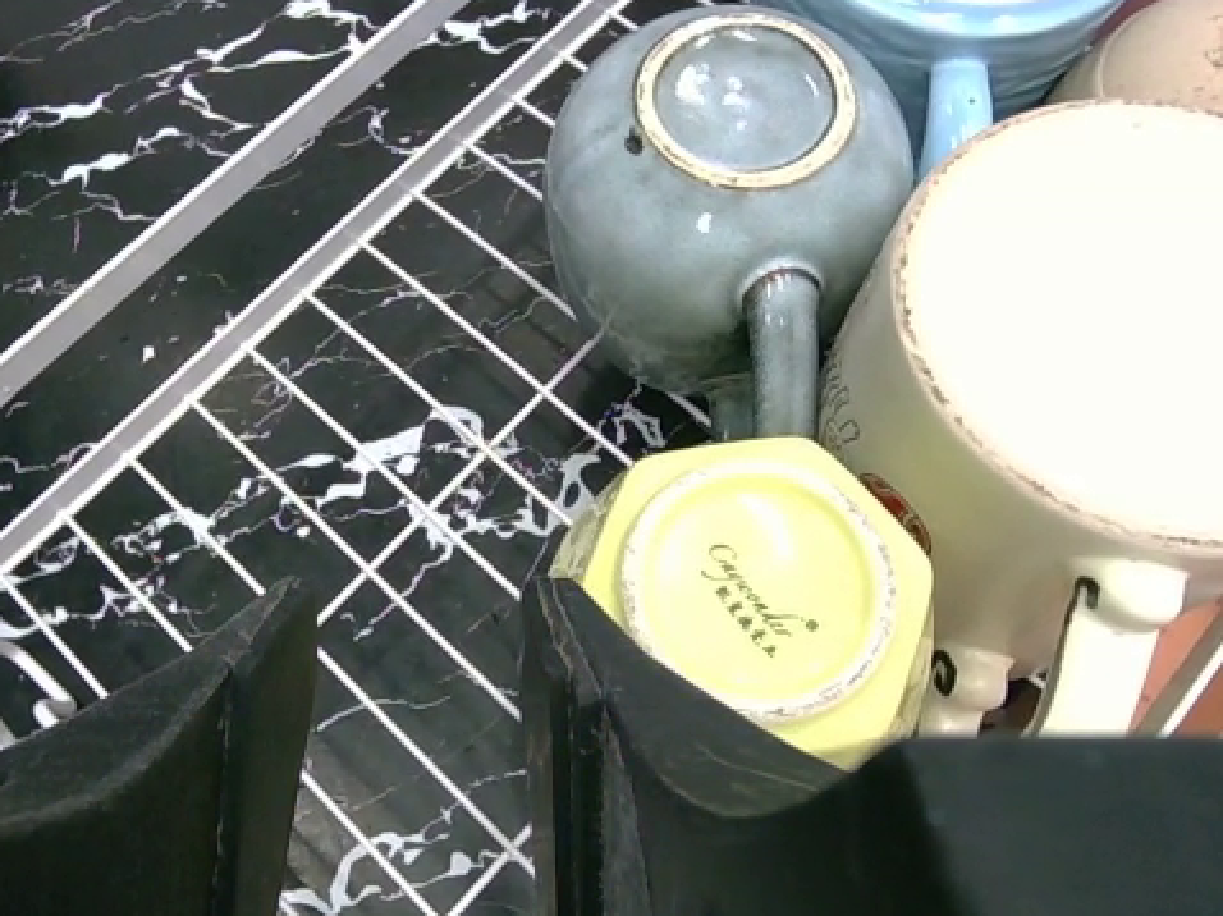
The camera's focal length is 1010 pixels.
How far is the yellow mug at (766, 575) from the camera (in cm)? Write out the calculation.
Real size ≈ 6.4 cm
Edge pixels: (630, 470), (921, 696)
Size in pixels = √((921 - 630)² + (696 - 470)²) = 368 px
Depth = focal length · real size / size in pixels = 1010 · 6.4 / 368 = 17.6 cm
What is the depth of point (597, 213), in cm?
25.0
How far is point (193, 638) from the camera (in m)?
0.34
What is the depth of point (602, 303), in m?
0.27
